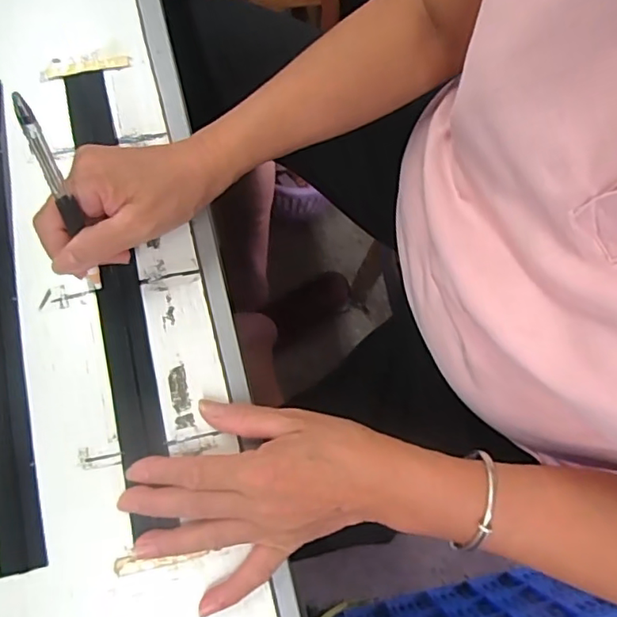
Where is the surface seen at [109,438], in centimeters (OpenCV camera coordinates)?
(-13.4, 8.7, 36.3)

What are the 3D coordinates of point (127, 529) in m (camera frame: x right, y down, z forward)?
(-0.117, 0.143, 0.351)

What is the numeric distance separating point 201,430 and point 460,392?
7.69 inches

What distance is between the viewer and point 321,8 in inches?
33.79

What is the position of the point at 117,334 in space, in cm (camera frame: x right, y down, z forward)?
(-13.6, 1.9, 38.1)

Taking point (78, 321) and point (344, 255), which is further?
point (344, 255)

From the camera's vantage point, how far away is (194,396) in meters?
0.373

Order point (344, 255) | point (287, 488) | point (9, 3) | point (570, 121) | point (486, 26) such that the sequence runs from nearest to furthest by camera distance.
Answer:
point (570, 121) < point (486, 26) < point (287, 488) < point (9, 3) < point (344, 255)

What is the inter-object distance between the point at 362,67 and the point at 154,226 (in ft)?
0.590

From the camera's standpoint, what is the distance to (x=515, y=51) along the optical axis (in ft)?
0.800

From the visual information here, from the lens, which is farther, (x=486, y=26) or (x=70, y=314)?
(x=70, y=314)

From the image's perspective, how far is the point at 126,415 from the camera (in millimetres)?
369

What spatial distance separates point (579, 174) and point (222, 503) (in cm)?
26.4

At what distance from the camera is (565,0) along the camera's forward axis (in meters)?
0.218

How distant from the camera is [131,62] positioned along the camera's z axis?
1.384ft

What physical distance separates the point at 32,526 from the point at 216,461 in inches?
5.11

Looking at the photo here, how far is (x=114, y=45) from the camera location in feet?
1.373

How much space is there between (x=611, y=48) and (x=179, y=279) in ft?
0.932

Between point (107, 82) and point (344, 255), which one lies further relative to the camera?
point (344, 255)

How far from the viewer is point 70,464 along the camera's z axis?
35.7 centimetres

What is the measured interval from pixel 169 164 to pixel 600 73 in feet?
0.781

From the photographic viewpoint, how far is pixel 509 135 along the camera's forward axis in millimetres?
262

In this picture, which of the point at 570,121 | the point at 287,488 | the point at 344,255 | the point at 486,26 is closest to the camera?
the point at 570,121
